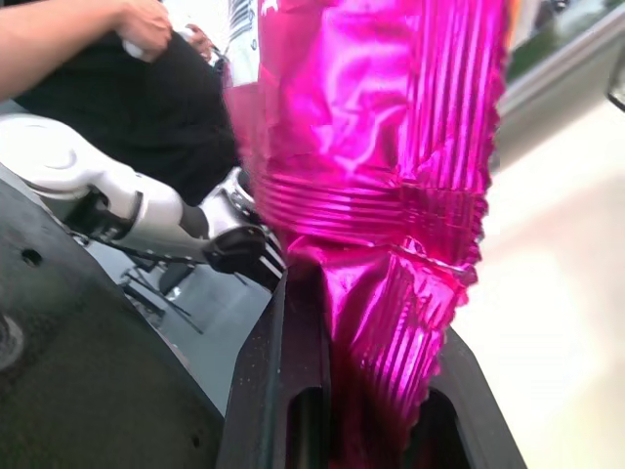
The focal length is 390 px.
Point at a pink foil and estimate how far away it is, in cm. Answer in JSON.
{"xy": [390, 294], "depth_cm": 6.3}
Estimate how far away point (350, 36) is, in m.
0.07
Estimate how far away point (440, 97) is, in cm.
6.0
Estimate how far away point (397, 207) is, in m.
0.07
